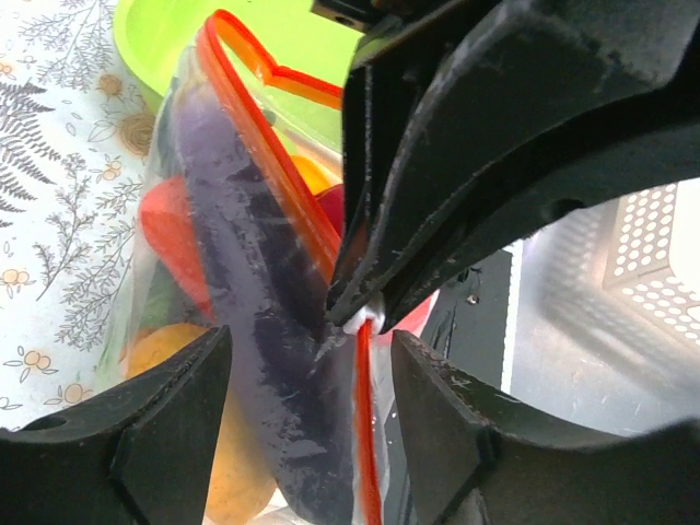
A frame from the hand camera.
If I'm looking through this camera, how far away is point (453,257)?
Answer:
about 11.8 centimeters
Does point (128,174) sit beyond the 30 centimeters mark from the camera?
Answer:
yes
Which sits closer to the camera, point (481,279) or point (413,230), in this frame?
Answer:
point (413,230)
From this vantage point, how far off is point (216,130)?
Answer:
about 17.2 centimeters
Estimate how far from the lens point (74,155) is.
Answer:
about 35.7 centimeters
I want to know how far point (481,279) is from point (413,230).
Answer:
about 37.4 centimeters
Give me the direct distance from point (329,436) to point (453,257).
Answer:
about 8.1 centimeters
